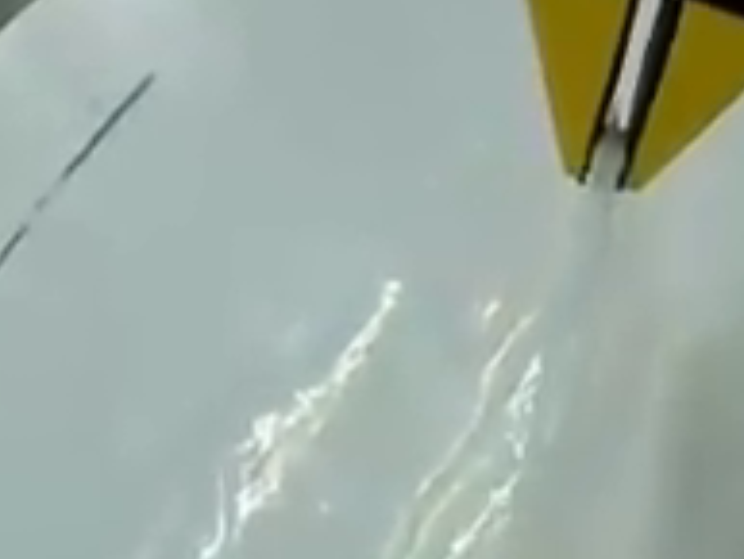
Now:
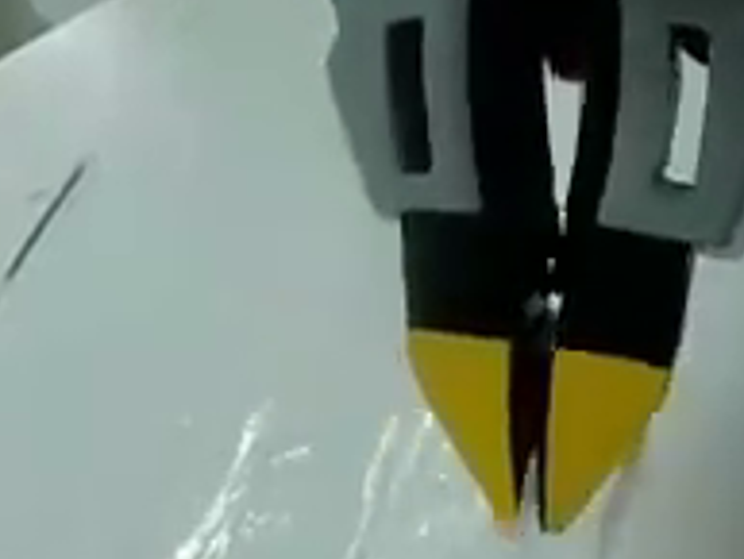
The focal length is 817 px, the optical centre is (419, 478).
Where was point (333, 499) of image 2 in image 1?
[387, 406]
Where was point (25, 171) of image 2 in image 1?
[83, 83]
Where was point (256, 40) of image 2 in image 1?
out of view
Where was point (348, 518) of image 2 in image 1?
[401, 426]
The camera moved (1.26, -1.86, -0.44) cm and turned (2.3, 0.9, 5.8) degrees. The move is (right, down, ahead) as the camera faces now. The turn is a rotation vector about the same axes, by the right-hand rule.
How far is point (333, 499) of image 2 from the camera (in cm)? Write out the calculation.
Same point in image 1: (387, 406)
Lens distortion: small
Without the rotation = (387, 406) rotated by (-2.3, -0.9, -5.8) degrees = (369, 443)
Disparity in y = 443 - 499 = -56 px
Pixels from centre = 443 - 478 = -35 px
Depth = (focal length · move down - pixels from centre · move ahead) / disparity = (817 · (-1.86) - (-35) · (-0.44)) / (-56) = (-1519.62 - 15.4) / (-56) = -1535.02 / (-56) = 27.4 cm
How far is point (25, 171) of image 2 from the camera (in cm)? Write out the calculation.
Same point in image 1: (83, 83)
Lens distortion: too large to triangulate
Depth by eye ≈ 63.6 cm
